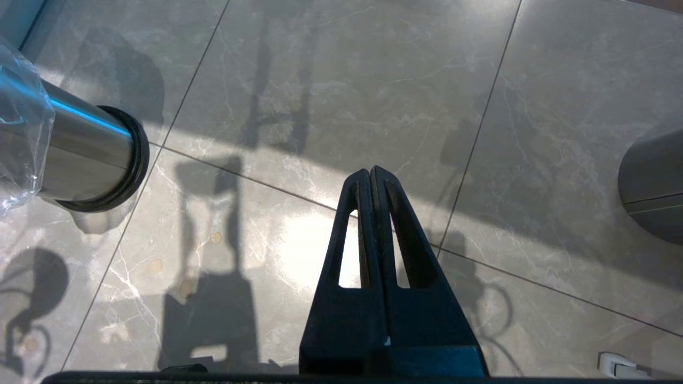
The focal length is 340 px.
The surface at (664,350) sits 60.3 centimetres from the camera.
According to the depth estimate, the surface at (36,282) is 69.9 centimetres from the camera.
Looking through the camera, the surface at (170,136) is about 72.2 centimetres away.
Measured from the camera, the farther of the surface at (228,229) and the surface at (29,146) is the surface at (228,229).
